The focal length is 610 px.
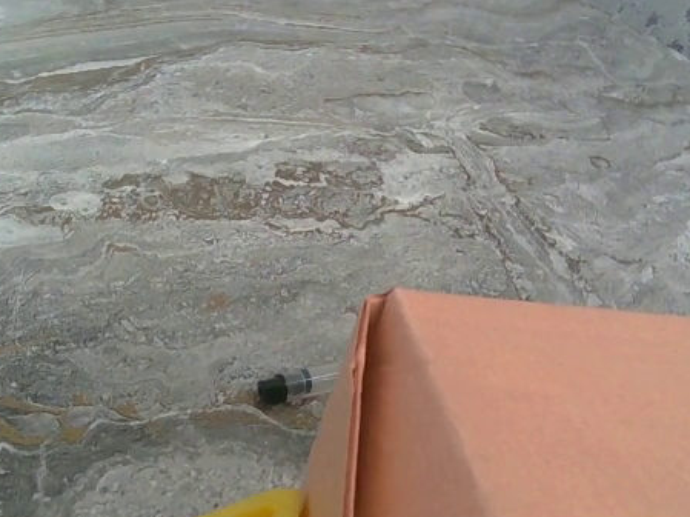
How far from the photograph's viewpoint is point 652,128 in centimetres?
39.0

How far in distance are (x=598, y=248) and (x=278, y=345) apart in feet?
0.54

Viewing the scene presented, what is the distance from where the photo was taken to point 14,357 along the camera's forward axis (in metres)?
0.16

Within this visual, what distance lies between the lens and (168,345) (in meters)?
0.18

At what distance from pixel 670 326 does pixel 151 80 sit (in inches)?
10.09

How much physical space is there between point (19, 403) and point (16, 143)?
0.380ft

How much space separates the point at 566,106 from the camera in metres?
0.38

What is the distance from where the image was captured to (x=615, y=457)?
5.9 centimetres

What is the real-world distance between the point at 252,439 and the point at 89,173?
4.87 inches

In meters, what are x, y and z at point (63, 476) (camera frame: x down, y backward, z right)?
(0.055, -0.145, -0.071)

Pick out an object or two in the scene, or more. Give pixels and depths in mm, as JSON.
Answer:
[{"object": "tiny black-tipped tube", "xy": [286, 383], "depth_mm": 174}]

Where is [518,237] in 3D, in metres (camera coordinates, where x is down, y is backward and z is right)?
(-0.009, -0.269, 0.076)

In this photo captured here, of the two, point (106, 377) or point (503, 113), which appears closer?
point (106, 377)

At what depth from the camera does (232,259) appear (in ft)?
0.70

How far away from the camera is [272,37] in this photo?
0.34 m

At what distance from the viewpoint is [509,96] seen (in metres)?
0.37

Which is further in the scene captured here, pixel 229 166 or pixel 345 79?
pixel 345 79

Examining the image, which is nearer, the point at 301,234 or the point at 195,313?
the point at 195,313
